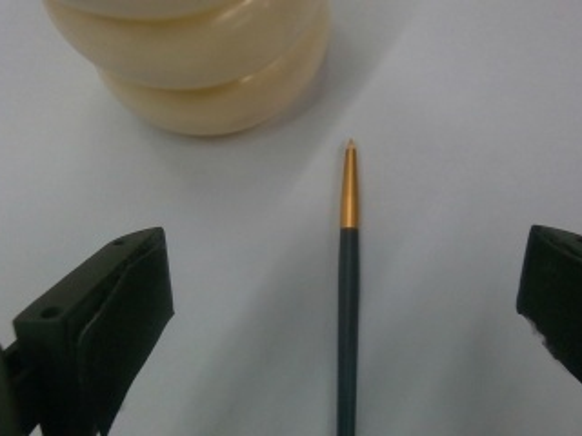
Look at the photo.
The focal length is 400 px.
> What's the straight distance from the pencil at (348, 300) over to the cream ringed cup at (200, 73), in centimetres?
9.6 centimetres
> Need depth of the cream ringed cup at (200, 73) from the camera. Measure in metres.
0.134 metres
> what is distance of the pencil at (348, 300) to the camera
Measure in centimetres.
14.8 centimetres
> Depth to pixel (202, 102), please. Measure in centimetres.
15.1 centimetres
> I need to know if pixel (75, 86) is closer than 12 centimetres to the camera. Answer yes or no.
no
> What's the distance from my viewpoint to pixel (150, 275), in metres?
0.086 metres
